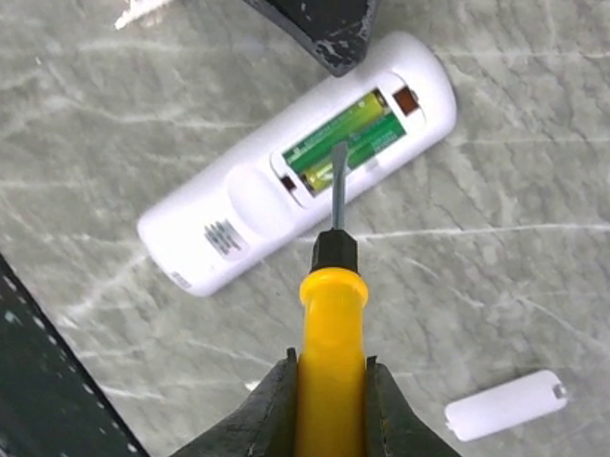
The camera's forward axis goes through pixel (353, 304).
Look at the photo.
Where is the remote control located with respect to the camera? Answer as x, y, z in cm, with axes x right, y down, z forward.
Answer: (-2.1, -5.7, 23.2)
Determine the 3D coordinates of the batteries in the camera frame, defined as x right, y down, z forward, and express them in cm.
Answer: (-0.3, -6.6, 22.9)
